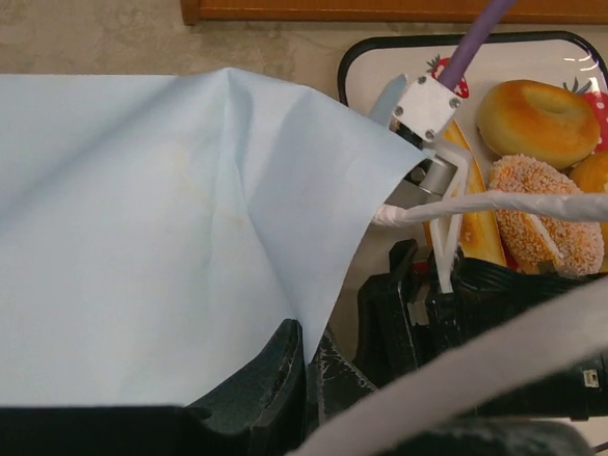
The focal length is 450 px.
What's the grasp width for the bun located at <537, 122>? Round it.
9 cm.
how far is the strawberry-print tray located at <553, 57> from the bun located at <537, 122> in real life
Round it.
12 cm.
